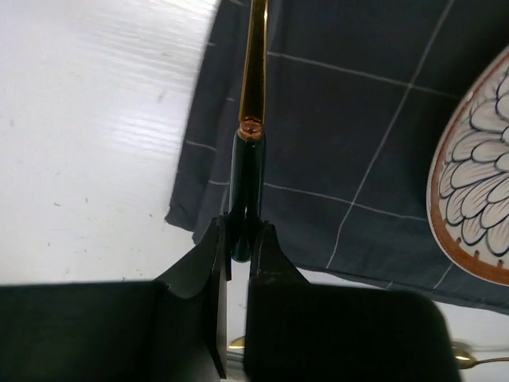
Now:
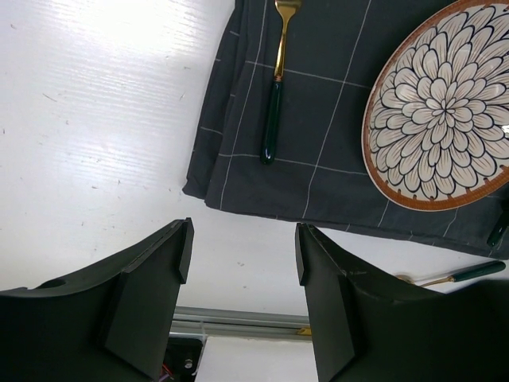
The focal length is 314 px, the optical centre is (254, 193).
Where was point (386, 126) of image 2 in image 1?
[470, 157]
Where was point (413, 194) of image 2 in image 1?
[499, 259]
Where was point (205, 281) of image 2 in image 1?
hidden
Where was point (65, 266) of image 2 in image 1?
hidden
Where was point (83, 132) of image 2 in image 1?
[35, 137]
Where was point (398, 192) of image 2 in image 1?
[474, 255]
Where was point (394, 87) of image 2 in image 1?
[496, 98]
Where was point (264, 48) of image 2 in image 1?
[281, 28]
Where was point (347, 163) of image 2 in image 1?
[400, 203]
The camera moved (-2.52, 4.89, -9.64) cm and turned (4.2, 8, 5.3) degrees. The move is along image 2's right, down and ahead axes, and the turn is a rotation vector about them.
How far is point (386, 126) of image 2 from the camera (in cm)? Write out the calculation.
Same point in image 1: (470, 157)
Lens distortion: small
Corrected for the turn = (470, 157) rotated by (-4.2, -8, -5.3) degrees = (407, 166)
Disparity in y = 166 - 126 = 40 px
Pixels from centre = 166 - 193 = -27 px
Depth = (focal length × move down - pixels from centre × move ahead) / disparity = (314 × 4.89 - (-27) × (-9.64)) / 40 = (1535.46 - 260.28) / 40 = 1275.18 / 40 = 31.9 cm
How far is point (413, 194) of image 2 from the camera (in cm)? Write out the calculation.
Same point in image 1: (499, 259)
Lens distortion: small
Corrected for the turn = (499, 259) rotated by (-4.2, -8, -5.3) degrees = (443, 257)
Disparity in y = 257 - 194 = 63 px
Pixels from centre = 257 - 193 = 64 px
Depth = (focal length × move down - pixels from centre × move ahead) / disparity = (314 × 4.89 - 64 × (-9.64)) / 63 = (1535.46 - (-616.96)) / 63 = 2152.42 / 63 = 34.2 cm
